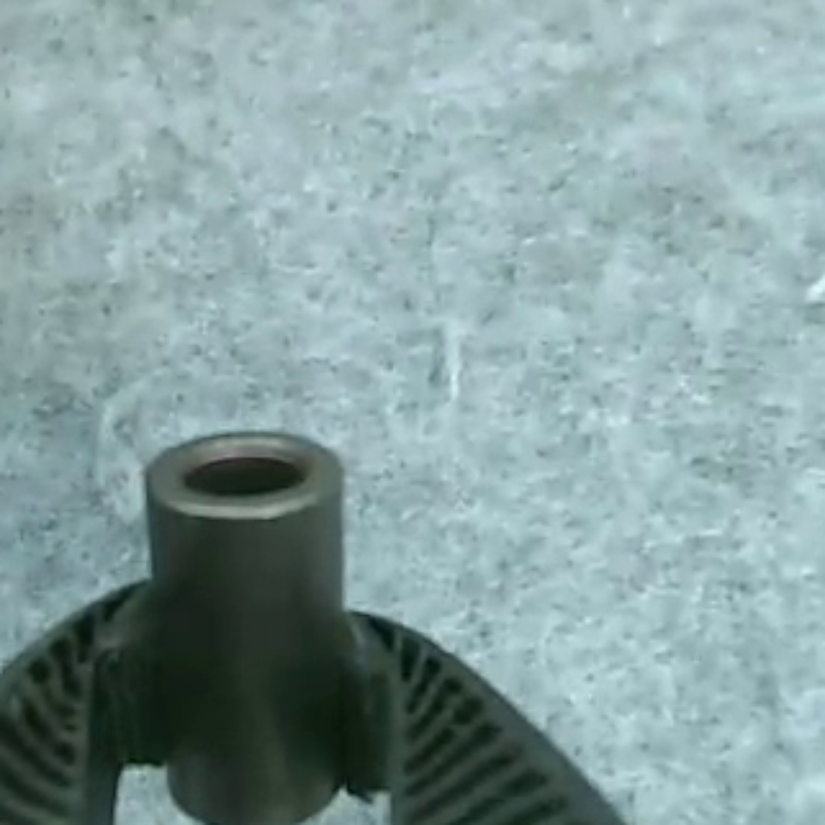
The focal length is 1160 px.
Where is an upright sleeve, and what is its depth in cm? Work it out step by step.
Position in the image: (245, 546)
Endpoints: (121, 650), (350, 618)
Size in the image = √((350 - 121)² + (650 - 618)²) = 231 px
Actual size ≈ 2.2 cm
Distance = focal length · actual size / size in the image = 1160 · 2.2 / 231 = 11.0 cm
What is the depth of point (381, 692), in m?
0.111
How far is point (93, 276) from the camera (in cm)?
18.8
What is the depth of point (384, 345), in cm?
18.0
